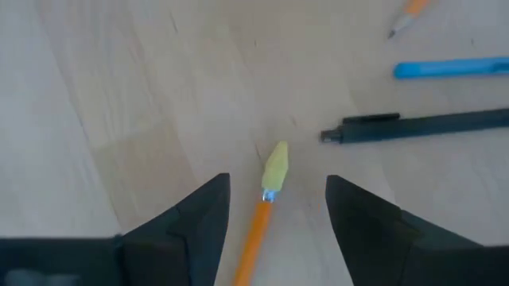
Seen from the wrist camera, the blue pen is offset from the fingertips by 11.3cm to the right.
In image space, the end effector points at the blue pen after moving up.
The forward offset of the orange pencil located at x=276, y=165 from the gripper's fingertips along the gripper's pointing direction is 2.2cm.
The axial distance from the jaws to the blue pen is 4.4cm.
